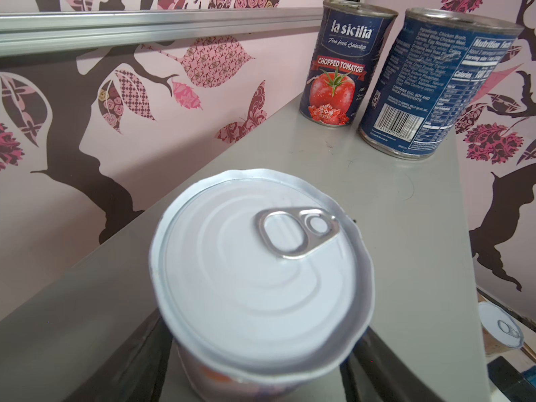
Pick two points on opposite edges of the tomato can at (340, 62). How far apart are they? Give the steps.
Real size: about 6.6 cm
Endpoints: (312, 56), (373, 70)
Apparent size = sqrt((373 - 312)^2 + (70 - 56)^2) = 63 px
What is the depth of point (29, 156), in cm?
30.4
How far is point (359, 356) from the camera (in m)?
0.073
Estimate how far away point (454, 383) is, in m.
0.107
